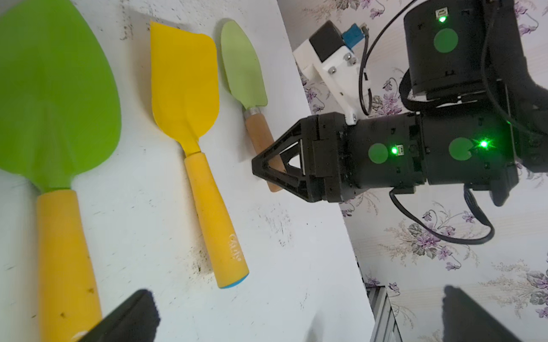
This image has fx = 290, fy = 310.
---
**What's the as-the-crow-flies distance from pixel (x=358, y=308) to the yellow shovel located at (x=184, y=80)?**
About 415 mm

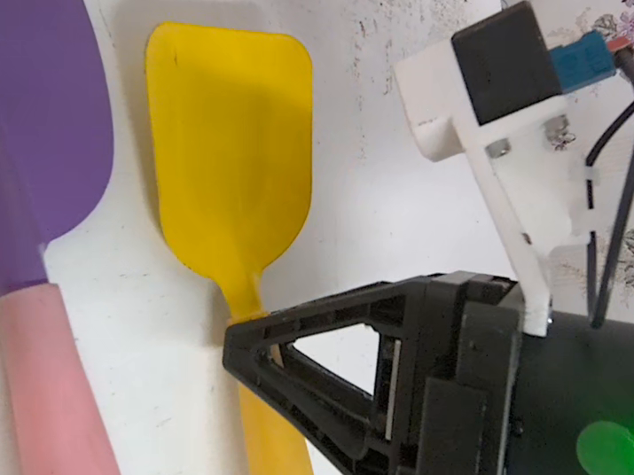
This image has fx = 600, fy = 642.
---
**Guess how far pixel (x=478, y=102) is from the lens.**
About 184 mm

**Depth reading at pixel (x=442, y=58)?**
About 187 mm

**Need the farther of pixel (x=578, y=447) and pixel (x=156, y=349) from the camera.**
Pixel (x=156, y=349)

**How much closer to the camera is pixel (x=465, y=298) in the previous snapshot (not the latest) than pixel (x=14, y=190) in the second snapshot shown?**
85 mm

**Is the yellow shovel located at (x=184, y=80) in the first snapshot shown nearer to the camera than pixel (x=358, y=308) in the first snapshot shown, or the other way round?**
The yellow shovel located at (x=184, y=80) in the first snapshot shown

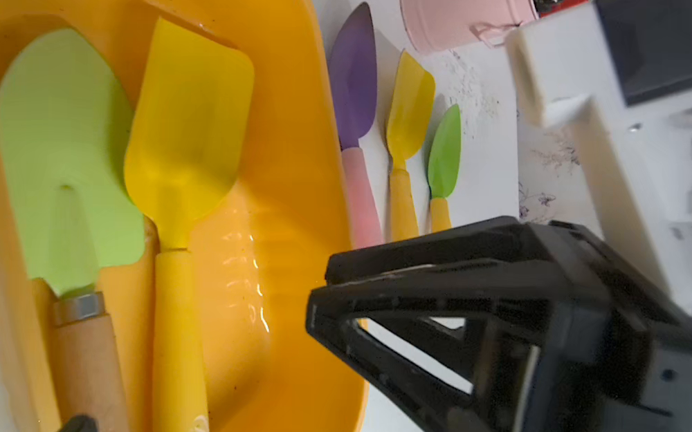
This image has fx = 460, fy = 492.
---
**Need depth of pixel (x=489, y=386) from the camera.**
About 151 mm

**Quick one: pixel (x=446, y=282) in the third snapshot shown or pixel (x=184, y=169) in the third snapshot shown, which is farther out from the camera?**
Pixel (x=184, y=169) in the third snapshot shown

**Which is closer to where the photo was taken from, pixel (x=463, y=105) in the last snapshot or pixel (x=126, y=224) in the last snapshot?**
Pixel (x=126, y=224) in the last snapshot

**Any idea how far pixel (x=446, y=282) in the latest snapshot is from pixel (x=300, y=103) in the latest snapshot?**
About 127 mm

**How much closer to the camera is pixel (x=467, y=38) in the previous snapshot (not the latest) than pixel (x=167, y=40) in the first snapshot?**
47 mm

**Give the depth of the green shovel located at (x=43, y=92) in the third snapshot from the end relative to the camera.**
About 176 mm

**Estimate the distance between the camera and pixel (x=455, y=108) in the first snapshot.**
About 188 mm

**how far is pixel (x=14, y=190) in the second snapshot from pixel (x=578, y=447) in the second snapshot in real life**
About 170 mm

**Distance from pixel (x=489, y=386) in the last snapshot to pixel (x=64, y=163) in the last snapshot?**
About 173 mm

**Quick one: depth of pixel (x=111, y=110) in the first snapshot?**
About 202 mm

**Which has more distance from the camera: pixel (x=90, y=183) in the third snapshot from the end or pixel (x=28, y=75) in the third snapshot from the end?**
Pixel (x=90, y=183) in the third snapshot from the end

